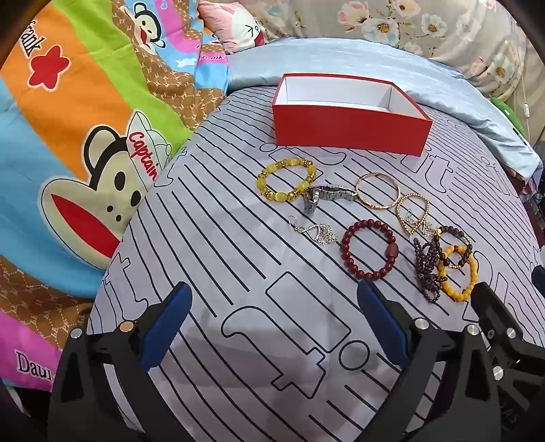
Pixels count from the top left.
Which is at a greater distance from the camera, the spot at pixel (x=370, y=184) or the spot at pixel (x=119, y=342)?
The spot at pixel (x=370, y=184)

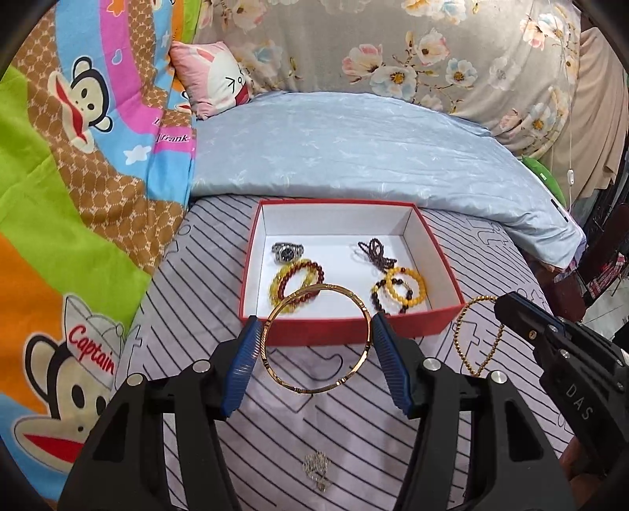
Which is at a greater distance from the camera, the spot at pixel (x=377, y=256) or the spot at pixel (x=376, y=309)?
The spot at pixel (x=377, y=256)

